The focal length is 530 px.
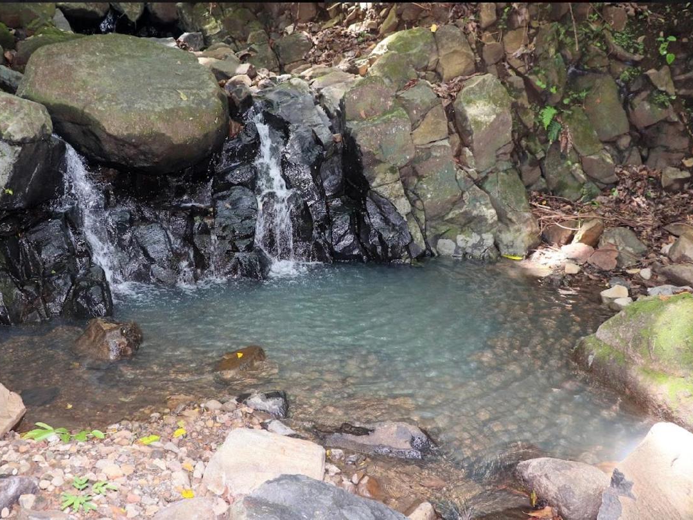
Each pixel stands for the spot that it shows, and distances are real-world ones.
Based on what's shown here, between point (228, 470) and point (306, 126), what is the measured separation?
7225 millimetres

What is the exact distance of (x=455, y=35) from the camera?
10.9m

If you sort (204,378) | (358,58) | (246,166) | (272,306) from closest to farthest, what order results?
1. (204,378)
2. (272,306)
3. (246,166)
4. (358,58)

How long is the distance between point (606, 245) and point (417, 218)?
329 cm

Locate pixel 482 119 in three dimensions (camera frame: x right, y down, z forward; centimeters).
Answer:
(257, -267, 1013)

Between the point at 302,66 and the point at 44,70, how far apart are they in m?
6.08

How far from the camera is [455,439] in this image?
4.86 metres

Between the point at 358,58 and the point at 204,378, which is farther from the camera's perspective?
the point at 358,58

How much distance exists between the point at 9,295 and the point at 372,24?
9.47 m

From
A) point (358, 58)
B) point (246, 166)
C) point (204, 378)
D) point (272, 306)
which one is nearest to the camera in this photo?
point (204, 378)

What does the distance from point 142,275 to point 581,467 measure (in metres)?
6.79

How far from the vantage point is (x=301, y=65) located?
1241 cm

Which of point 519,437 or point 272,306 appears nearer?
point 519,437

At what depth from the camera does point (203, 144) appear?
27.0ft

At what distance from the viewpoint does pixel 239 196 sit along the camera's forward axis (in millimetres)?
9236

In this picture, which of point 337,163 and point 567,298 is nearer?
point 567,298

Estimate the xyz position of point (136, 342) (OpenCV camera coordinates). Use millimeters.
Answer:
(-2486, 972, 6188)

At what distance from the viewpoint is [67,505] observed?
3.15 meters

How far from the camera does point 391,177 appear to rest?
9.71m

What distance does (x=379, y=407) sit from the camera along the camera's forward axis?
5.25m

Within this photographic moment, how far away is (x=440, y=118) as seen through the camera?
10067 mm

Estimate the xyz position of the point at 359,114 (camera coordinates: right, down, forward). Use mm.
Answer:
(242, -2663, 9676)

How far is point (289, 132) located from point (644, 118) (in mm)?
7157
